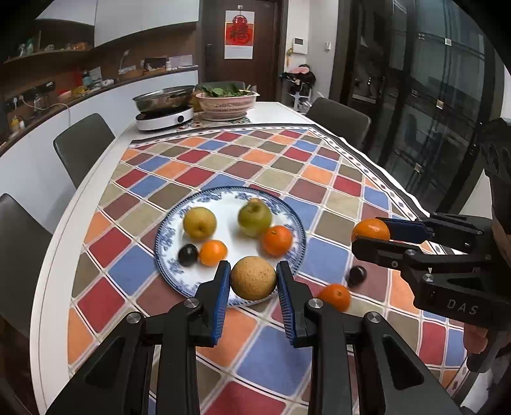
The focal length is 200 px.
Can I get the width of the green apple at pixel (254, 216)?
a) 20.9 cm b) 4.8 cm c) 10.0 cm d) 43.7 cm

b) 4.8 cm

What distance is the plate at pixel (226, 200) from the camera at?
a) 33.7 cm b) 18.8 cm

a) 33.7 cm

